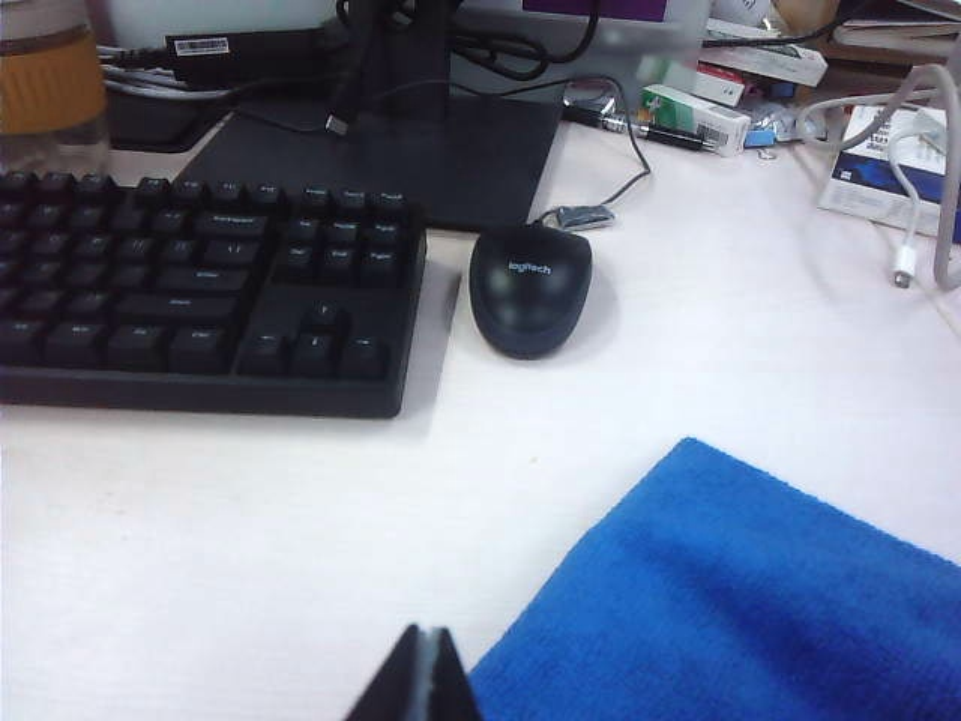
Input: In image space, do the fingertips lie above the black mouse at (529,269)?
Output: No.
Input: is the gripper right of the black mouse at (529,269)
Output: No.
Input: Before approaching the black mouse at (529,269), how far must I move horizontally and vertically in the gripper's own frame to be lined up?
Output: Right: 24 mm, then down: 39 mm.
